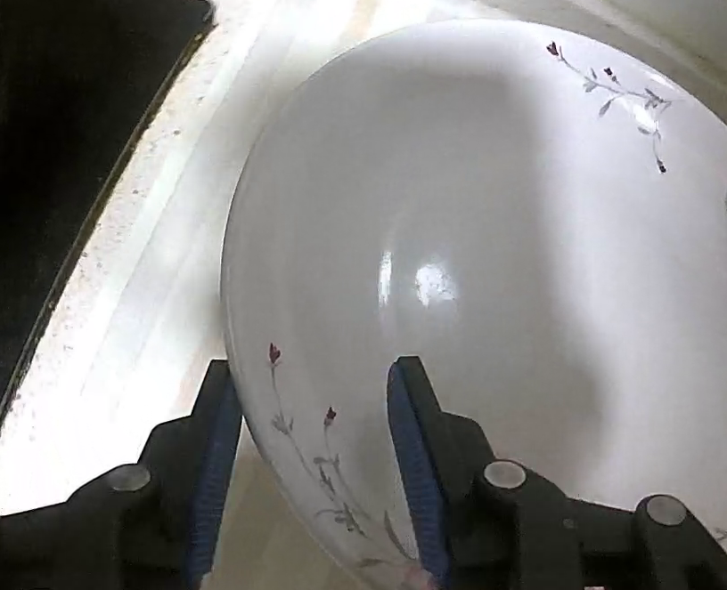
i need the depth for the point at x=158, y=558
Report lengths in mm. Maybe 68 mm.
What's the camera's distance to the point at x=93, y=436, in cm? It's 20.6 cm away.
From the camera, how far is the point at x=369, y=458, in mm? Somewhere near 135 mm.
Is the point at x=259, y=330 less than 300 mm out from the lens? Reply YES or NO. YES
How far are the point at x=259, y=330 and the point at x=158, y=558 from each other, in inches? That's roughly 2.5 in.
